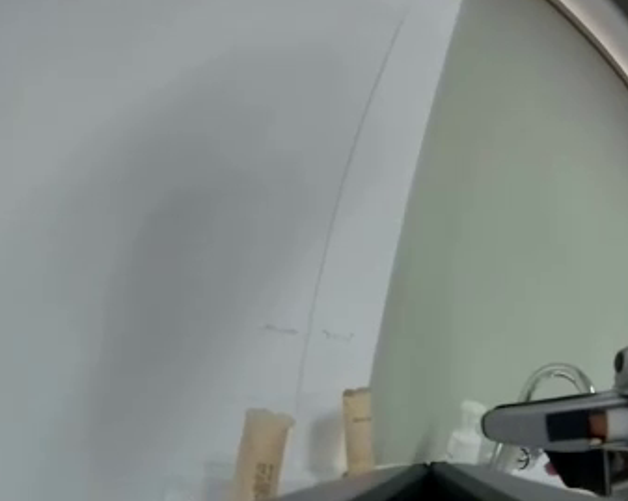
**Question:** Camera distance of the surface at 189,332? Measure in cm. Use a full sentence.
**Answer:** The camera's distance to the surface at 189,332 comes out to 35.0 centimeters.

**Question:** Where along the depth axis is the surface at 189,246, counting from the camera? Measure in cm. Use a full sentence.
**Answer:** Seen from the camera, the surface at 189,246 lies at a depth of 36.7 centimeters.

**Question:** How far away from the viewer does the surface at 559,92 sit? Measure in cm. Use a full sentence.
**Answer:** Seen from the camera, the surface at 559,92 lies at a depth of 72.4 centimeters.

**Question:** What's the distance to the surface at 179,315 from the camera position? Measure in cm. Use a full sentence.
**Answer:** The camera's distance to the surface at 179,315 comes out to 35.2 centimeters.

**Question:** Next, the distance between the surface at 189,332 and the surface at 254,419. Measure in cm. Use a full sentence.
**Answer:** The surface at 254,419 lies at a distance from the surface at 189,332 of about 16.2 centimeters.

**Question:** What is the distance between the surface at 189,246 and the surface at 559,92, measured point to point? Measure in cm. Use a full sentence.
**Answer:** Measured point to point, the surface at 189,246 and the surface at 559,92 are 116.7 centimeters apart.

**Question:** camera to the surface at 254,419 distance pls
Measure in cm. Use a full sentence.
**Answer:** The z-distance from the camera to the surface at 254,419 is 23.1 centimeters.

